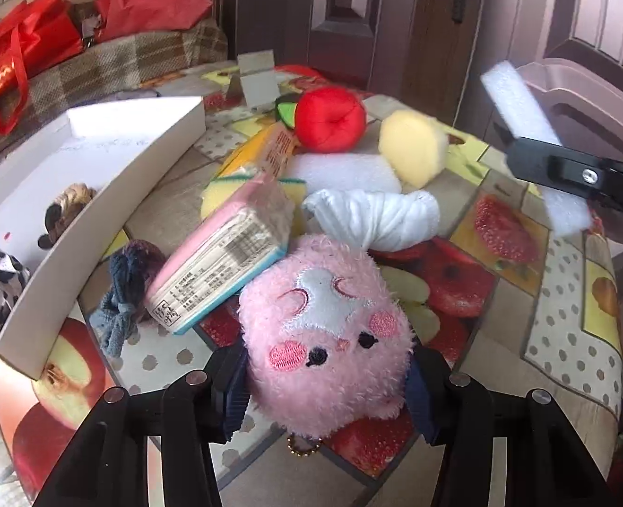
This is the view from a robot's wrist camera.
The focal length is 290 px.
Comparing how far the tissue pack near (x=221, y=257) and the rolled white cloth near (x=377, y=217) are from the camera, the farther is the rolled white cloth.
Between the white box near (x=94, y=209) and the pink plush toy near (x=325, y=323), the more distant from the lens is the white box.
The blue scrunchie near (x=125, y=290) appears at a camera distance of 10 centimetres.
